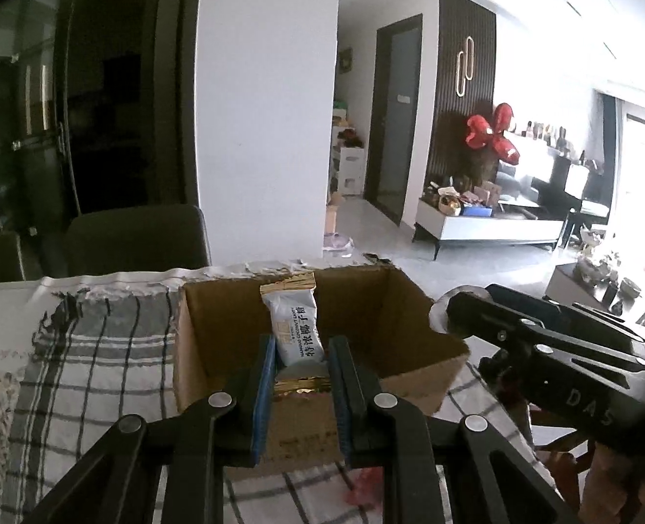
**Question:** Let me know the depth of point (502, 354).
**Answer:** 47.2 cm

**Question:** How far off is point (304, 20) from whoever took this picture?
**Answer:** 97.2 cm

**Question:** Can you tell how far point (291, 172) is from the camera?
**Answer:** 130.8 cm

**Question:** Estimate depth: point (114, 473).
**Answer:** 4.3 cm

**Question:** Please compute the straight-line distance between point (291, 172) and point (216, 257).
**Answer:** 54.4 cm

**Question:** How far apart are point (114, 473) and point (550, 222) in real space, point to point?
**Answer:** 358.3 cm

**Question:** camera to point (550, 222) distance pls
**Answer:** 254.1 cm

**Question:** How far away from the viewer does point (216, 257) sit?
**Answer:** 140.0 cm

